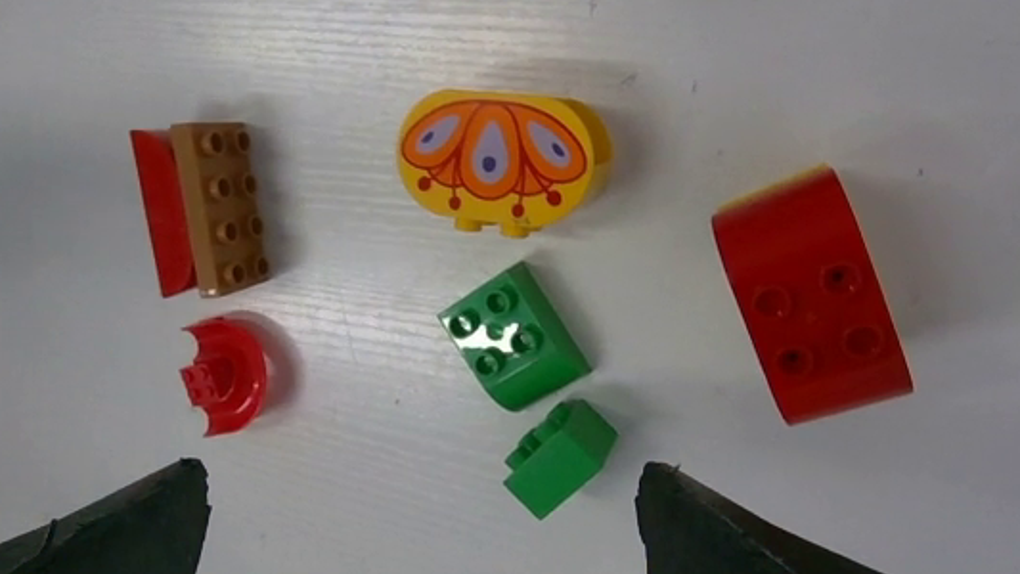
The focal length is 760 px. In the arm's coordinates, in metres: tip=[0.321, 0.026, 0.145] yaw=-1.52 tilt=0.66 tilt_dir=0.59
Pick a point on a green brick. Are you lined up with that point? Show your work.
Green brick: at (504, 326)
Spot straight below the gripper: (573, 327)
Error right in the picture ≈ -0.021 m
Error up in the picture ≈ 0.002 m
Picture right, in the arm's axes = (cos(yaw), sin(yaw)) = (cos(-1.52), sin(-1.52)) = (0.051, -0.999)
Picture up, in the arm's axes = (-sin(yaw), cos(yaw)) = (0.999, 0.051)
Move = error right × picture right + error up × picture up = -0.021 × (0.051, -0.999) + 0.002 × (0.999, 0.051) = (0.001, 0.021) m
Target = tip + move = (0.321, 0.026) + (0.001, 0.021) = (0.322, 0.047) m
Length of the move = √(0.001² + 0.021²) = 0.021 m
Lined up (within 0.02 m)? 0.021 ≥ 0.02, so no
